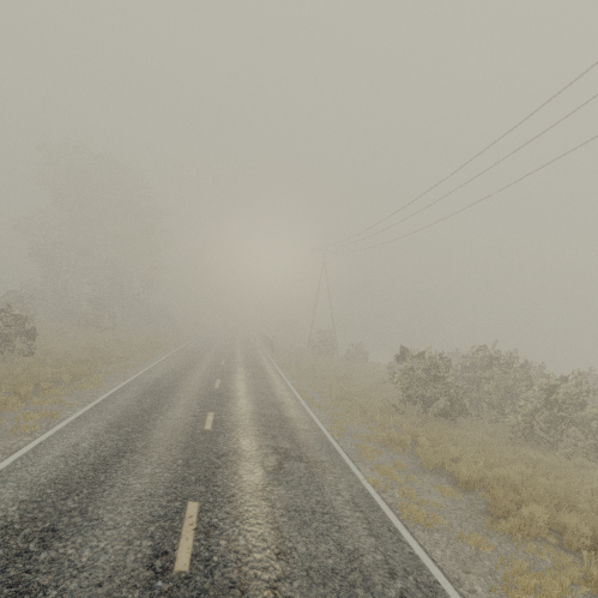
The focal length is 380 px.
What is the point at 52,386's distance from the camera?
1325cm

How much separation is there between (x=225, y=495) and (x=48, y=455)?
3929mm

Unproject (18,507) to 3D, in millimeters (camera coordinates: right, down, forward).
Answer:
(-4264, 3212, 5723)

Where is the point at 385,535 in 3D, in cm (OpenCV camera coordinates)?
(146, 402, 615)

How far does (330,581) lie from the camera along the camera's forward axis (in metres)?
4.75

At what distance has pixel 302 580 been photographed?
4.69 meters

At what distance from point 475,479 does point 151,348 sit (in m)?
23.6

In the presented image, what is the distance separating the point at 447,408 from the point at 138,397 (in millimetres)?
11919

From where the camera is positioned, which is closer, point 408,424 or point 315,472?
point 315,472

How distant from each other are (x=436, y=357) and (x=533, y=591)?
11.3 metres

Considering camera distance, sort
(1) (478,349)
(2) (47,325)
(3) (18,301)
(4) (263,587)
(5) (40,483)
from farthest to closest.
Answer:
(2) (47,325)
(3) (18,301)
(1) (478,349)
(5) (40,483)
(4) (263,587)

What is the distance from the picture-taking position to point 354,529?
6172 millimetres

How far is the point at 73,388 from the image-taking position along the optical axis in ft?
46.3

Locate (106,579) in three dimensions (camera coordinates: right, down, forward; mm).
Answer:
(-2268, 3328, 4335)

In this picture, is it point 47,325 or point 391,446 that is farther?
point 47,325

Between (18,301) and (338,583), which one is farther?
(18,301)

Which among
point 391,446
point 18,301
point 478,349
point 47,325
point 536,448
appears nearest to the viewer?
point 391,446

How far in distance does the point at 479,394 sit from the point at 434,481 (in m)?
9.08

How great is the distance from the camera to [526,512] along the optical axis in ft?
23.1

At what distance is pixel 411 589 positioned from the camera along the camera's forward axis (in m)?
4.85

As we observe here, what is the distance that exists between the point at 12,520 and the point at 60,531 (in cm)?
81
